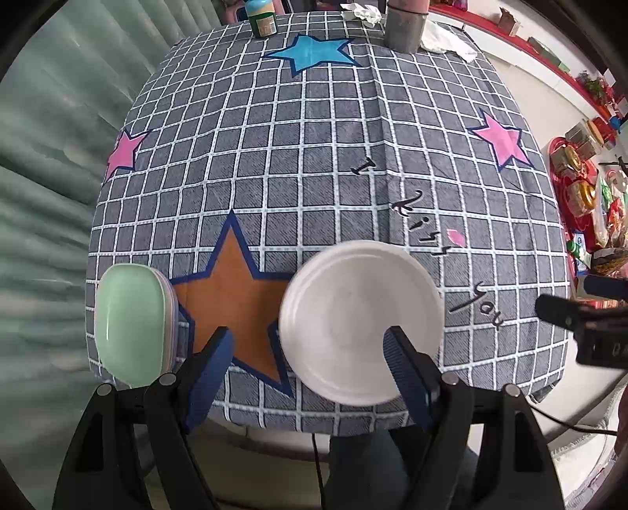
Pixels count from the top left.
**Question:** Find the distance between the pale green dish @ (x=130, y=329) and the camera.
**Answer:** Around 20.8 centimetres.

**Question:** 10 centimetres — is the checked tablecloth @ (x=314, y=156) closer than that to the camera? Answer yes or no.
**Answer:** No

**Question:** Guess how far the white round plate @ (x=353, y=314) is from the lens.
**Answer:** About 21.0 centimetres from the camera.

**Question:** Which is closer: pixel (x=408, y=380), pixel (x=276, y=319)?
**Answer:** Looks like pixel (x=408, y=380).

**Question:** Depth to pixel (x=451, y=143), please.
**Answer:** About 23.9 centimetres from the camera.

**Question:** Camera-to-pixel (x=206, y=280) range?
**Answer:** I'd estimate 22.7 centimetres.

